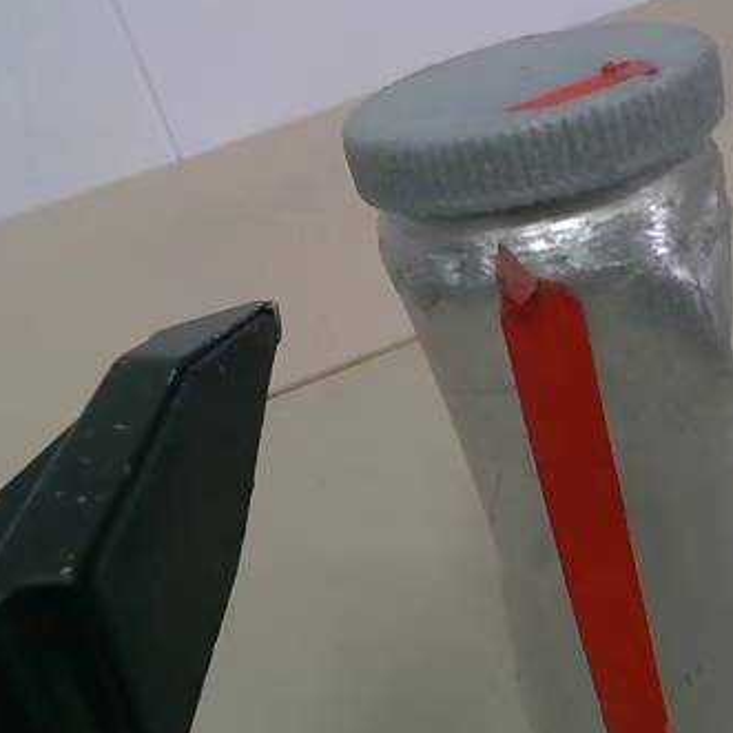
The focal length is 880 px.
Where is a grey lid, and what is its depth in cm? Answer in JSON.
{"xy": [537, 120], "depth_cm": 9.5}
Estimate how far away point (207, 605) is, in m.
0.075
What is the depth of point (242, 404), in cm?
8.9
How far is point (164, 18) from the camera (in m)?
0.608
